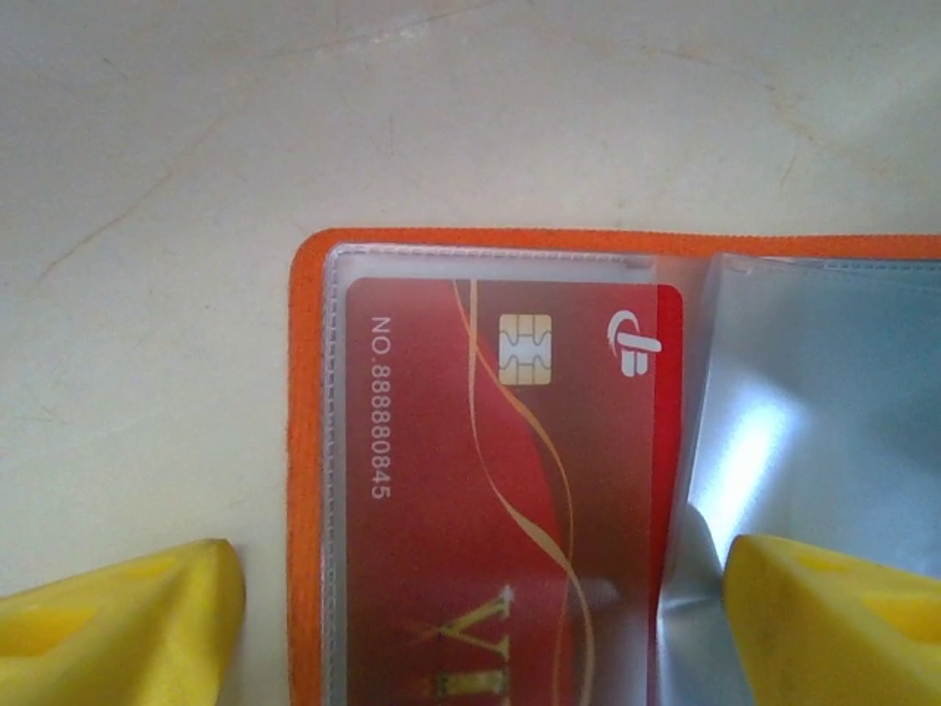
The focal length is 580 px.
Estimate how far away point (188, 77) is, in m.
0.09
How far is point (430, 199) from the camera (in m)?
0.10
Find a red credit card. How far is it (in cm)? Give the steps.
Location: (515, 405)
Edges: (346, 491), (650, 494)
Span in the image = sqrt((650 - 346)**2 + (494 - 491)**2) = 304 px
Real span ~ 4.9 cm
Distance = focal length * real span / span in the image = 580 * 4.9 / 304 = 9.3 cm
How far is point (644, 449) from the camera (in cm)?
9.3
